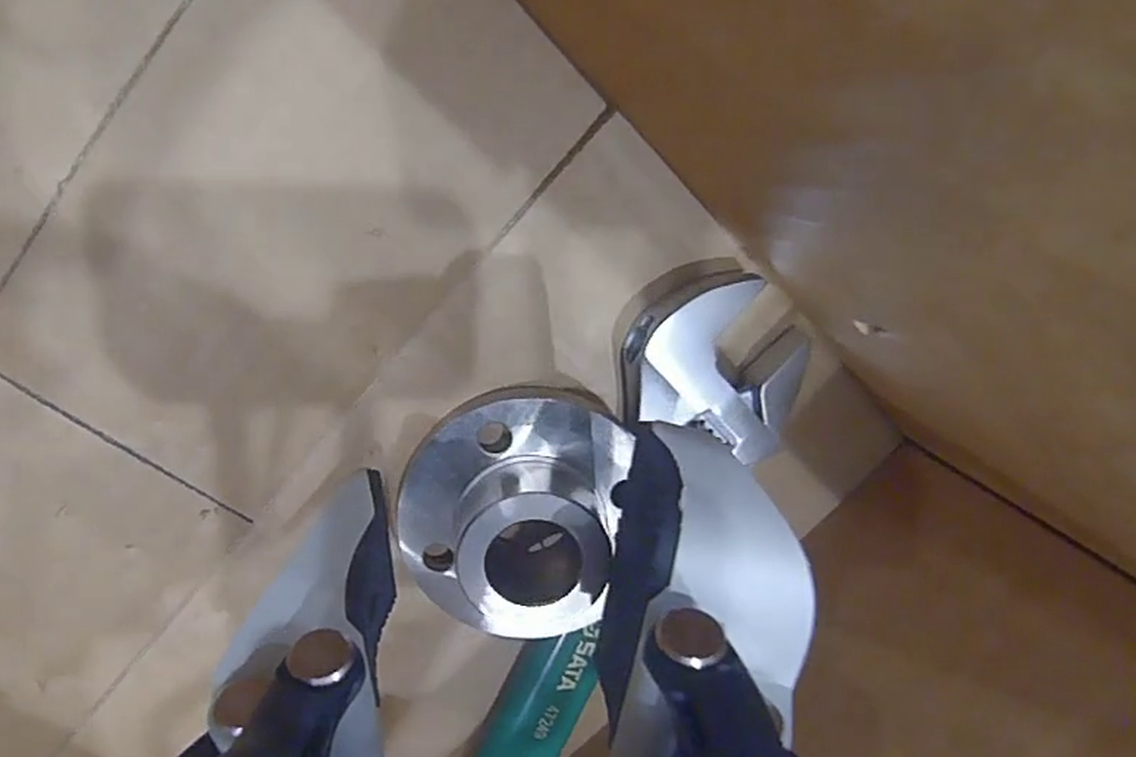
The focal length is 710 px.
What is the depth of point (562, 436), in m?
0.138
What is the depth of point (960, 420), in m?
0.122
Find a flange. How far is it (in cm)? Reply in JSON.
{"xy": [458, 474], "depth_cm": 14.0}
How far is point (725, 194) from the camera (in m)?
0.122
